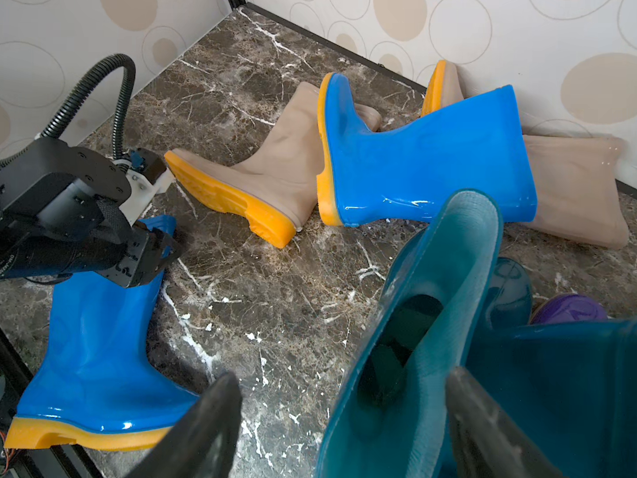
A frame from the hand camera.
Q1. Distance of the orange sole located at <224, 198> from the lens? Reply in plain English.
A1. 43.6cm.

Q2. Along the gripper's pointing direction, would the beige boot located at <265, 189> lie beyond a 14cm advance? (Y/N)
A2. Y.

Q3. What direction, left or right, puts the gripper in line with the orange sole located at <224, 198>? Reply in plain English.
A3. Left, that's it.

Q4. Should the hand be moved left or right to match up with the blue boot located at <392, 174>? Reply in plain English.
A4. Right, no doubt.

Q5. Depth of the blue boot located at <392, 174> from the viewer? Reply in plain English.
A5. Maybe 40.6cm.

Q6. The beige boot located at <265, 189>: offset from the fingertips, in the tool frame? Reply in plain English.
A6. Go 11.4cm to the left, 7.1cm down and 33.7cm forward.

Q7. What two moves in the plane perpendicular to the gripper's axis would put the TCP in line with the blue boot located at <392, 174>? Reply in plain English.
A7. In the gripper frame, pointing the fingers straight at the blue boot located at <392, 174> calls for a shift of 6.6cm to the right and 4.6cm down.

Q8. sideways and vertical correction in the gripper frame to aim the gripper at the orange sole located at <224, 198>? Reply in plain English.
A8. Move 17.6cm to the left and 8.5cm down.

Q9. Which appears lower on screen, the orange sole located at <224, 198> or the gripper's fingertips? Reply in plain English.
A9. The gripper's fingertips are lower in the 2D image.

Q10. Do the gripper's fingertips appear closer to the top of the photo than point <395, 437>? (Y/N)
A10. Y.

